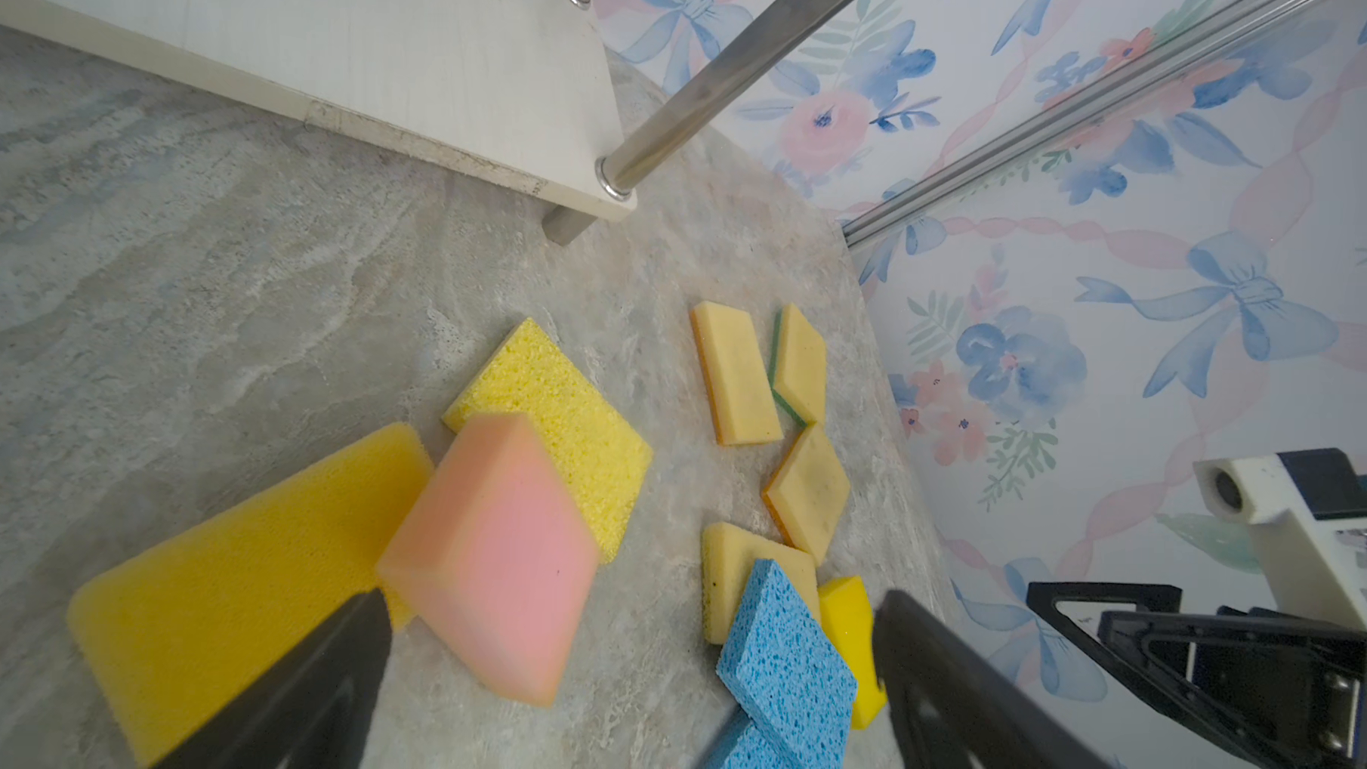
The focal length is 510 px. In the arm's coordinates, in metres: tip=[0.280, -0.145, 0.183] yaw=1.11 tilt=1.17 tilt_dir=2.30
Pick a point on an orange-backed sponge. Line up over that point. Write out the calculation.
Orange-backed sponge: at (181, 622)
Spot straight below the gripper: (339, 649)
Error right in the image ≈ -0.055 m
Error up in the image ≈ 0.006 m
Image right, in the arm's axes = (cos(yaw), sin(yaw)) = (cos(1.11), sin(1.11)) = (0.445, 0.896)
Image up, in the arm's axes = (-sin(yaw), cos(yaw)) = (-0.896, 0.445)
Move = error right × image right + error up × image up = -0.055 × (0.445, 0.896) + 0.006 × (-0.896, 0.445) = (-0.030, -0.047) m
New position = tip + move = (0.280, -0.145) + (-0.030, -0.047) = (0.250, -0.192) m
Distance to move = √((-0.030)² + (-0.047)²) = 0.056 m
Already lined up (within 0.02 m)? 0.056 ≥ 0.02, so no
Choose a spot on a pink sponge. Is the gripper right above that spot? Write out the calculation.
Pink sponge: at (493, 553)
Spot straight below the gripper: (339, 649)
Error right in the image ≈ 0.028 m
Error up in the image ≈ 0.029 m
Image right, in the arm's axes = (cos(yaw), sin(yaw)) = (cos(1.11), sin(1.11)) = (0.445, 0.896)
Image up, in the arm's axes = (-sin(yaw), cos(yaw)) = (-0.896, 0.445)
Move = error right × image right + error up × image up = 0.028 × (0.445, 0.896) + 0.029 × (-0.896, 0.445) = (-0.014, 0.038) m
New position = tip + move = (0.280, -0.145) + (-0.014, 0.038) = (0.266, -0.107) m
Distance to move = √((-0.014)² + 0.038²) = 0.040 m
Lined up (within 0.02 m)? 0.040 ≥ 0.02, so no
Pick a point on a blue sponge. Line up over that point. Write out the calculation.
Blue sponge: at (785, 672)
Spot straight below the gripper: (339, 649)
Error right in the image ≈ 0.258 m
Error up in the image ≈ -0.011 m
Image right, in the arm's axes = (cos(yaw), sin(yaw)) = (cos(1.11), sin(1.11)) = (0.445, 0.896)
Image up, in the arm's axes = (-sin(yaw), cos(yaw)) = (-0.896, 0.445)
Move = error right × image right + error up × image up = 0.258 × (0.445, 0.896) + (-0.011) × (-0.896, 0.445) = (0.125, 0.226) m
New position = tip + move = (0.280, -0.145) + (0.125, 0.226) = (0.405, 0.081) m
Distance to move = √(0.125² + 0.226²) = 0.258 m
Already lined up (within 0.02 m)? 0.258 ≥ 0.02, so no
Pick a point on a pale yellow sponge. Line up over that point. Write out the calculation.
Pale yellow sponge: at (529, 380)
Spot straight below the gripper: (339, 649)
Error right in the image ≈ 0.061 m
Error up in the image ≈ 0.125 m
Image right, in the arm's axes = (cos(yaw), sin(yaw)) = (cos(1.11), sin(1.11)) = (0.445, 0.896)
Image up, in the arm's axes = (-sin(yaw), cos(yaw)) = (-0.896, 0.445)
Move = error right × image right + error up × image up = 0.061 × (0.445, 0.896) + 0.125 × (-0.896, 0.445) = (-0.085, 0.110) m
New position = tip + move = (0.280, -0.145) + (-0.085, 0.110) = (0.195, -0.035) m
Distance to move = √((-0.085)² + 0.110²) = 0.139 m
Already lined up (within 0.02 m)? 0.139 ≥ 0.02, so no
